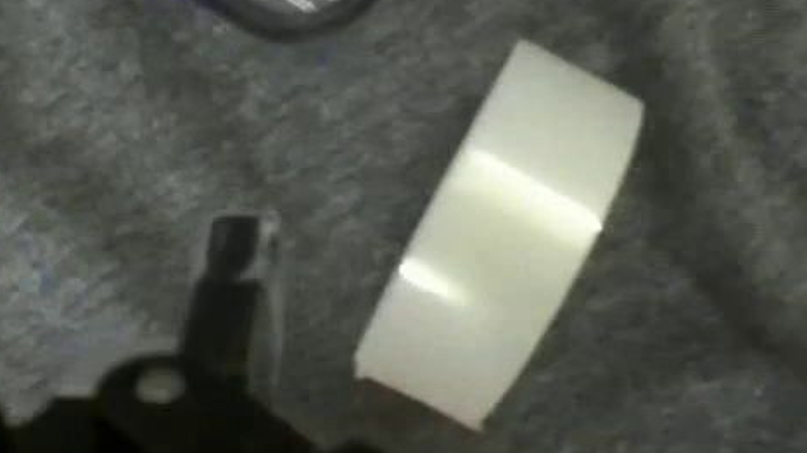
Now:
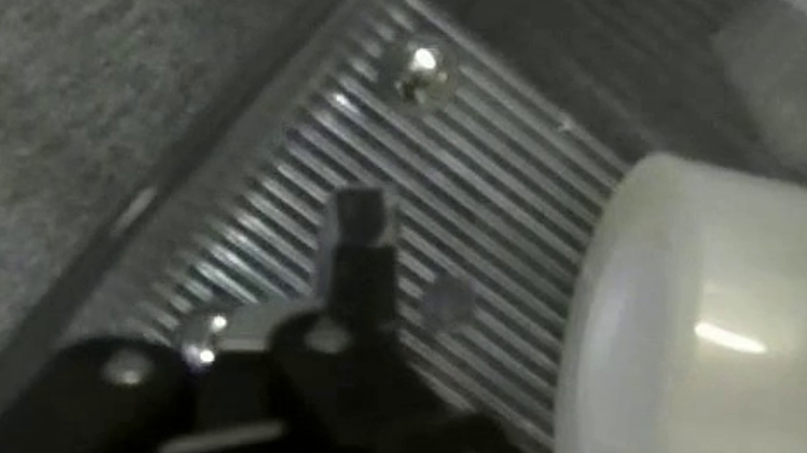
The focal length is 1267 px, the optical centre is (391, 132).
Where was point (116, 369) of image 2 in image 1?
on the gripper
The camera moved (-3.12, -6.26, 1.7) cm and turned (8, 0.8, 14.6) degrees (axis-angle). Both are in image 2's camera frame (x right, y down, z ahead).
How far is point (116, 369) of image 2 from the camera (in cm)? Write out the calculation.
In image 1: it moves with the camera, so can't triangulate
Depth ≈ 11.6 cm
